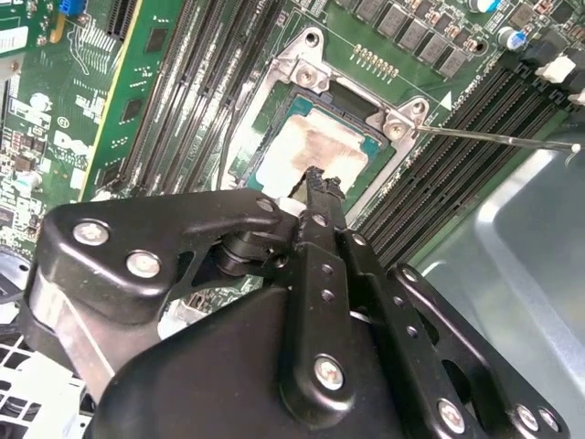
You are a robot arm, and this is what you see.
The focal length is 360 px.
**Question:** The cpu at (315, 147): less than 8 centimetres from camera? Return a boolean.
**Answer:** False

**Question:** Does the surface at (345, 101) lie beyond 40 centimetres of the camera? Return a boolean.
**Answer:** False

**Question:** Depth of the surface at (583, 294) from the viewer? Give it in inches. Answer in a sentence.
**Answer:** From the viewpoint of this photo, the surface at (583, 294) is 5.2 inches away.

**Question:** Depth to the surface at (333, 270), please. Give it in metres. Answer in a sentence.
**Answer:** The range from the camera to the surface at (333, 270) is 0.093 metres.

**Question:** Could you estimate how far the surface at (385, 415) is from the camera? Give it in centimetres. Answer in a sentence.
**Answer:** The camera sees the surface at (385, 415) at a depth of 6.8 centimetres.

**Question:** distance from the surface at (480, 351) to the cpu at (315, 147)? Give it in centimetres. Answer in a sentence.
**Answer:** The direct distance between the surface at (480, 351) and the cpu at (315, 147) works out to 10.4 centimetres.

